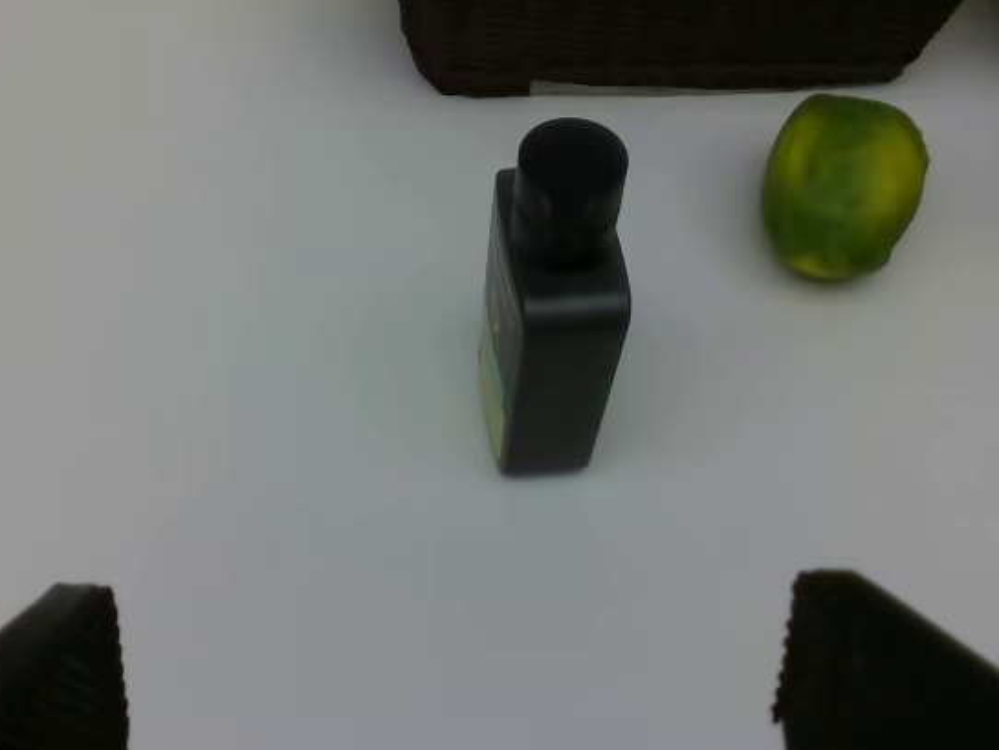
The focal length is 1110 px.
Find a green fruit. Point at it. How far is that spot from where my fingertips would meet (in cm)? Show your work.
Where the fingertips would meet: at (452, 612), depth ≈ 12.4 cm
Green fruit: at (849, 160), depth ≈ 43.5 cm
Forward = object depth − fingertip depth = 43.5 − 12.4 = 31.1 cm
Right of the fingertips ≈ 16.2 cm
Down from the fingertips ≈ -10.0 cm
Distance = √(forward² + right² + down²) = √(31.1² + 16.2² + (-10.0)²) = 36.5 cm
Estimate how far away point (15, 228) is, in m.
0.48
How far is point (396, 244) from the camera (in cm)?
47.9
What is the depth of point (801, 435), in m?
0.42
